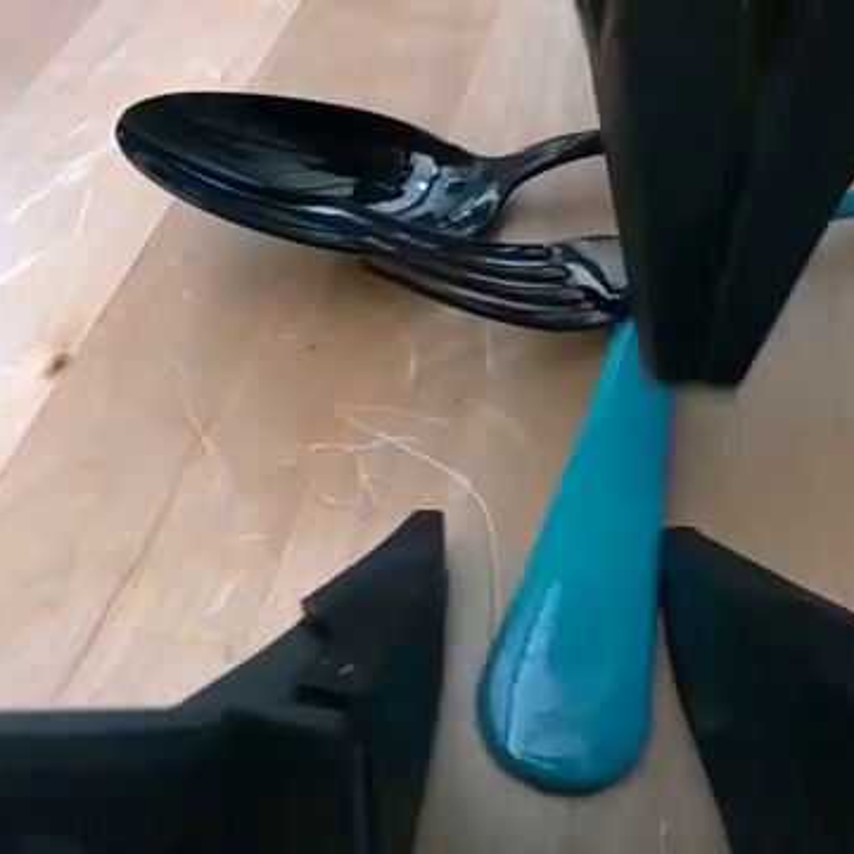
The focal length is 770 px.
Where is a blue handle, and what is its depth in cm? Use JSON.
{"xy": [563, 691], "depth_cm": 8.5}
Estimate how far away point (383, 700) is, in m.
0.069
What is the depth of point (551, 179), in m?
0.136
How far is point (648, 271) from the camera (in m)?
0.077
